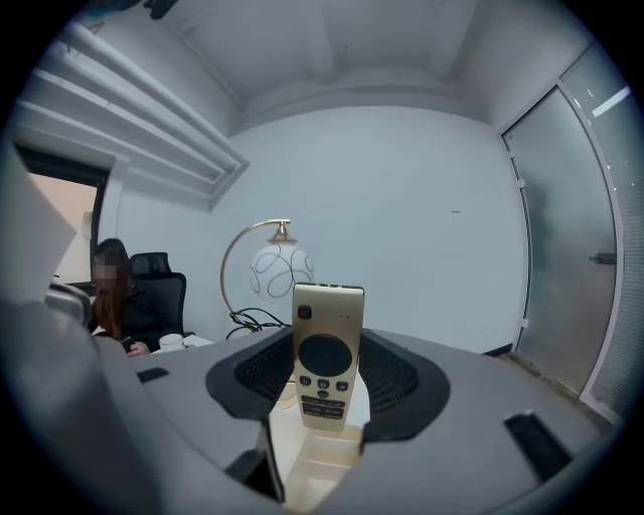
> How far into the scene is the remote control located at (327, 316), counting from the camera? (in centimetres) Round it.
10 centimetres.
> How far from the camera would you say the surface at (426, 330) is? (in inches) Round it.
40 inches.
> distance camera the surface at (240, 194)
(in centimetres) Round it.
130 centimetres.
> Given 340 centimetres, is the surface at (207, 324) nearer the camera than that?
Yes.
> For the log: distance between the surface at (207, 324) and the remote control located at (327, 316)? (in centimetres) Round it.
203 centimetres.
